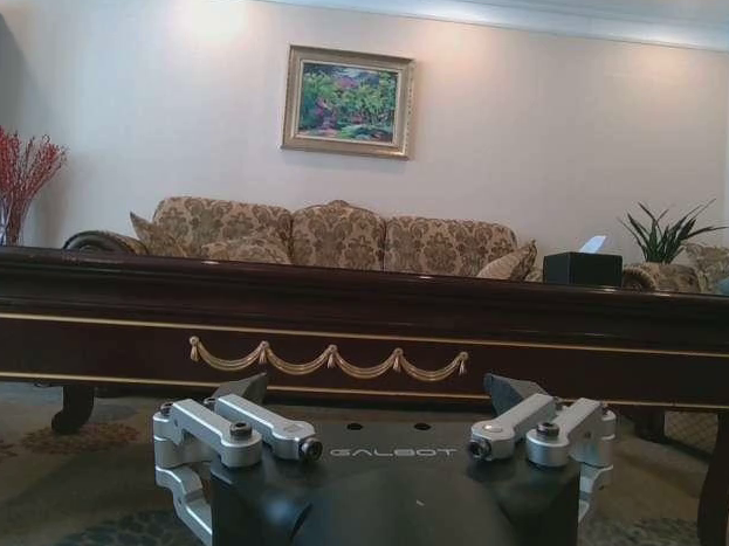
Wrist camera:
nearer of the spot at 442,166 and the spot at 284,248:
the spot at 284,248
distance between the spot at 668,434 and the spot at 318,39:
2.78 m
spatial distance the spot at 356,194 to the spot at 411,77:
0.83 m
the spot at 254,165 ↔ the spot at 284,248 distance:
0.67 m
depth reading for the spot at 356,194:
2.88 m
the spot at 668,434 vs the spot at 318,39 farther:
the spot at 318,39
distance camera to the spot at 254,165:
2.82 m
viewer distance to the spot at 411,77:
2.93 m
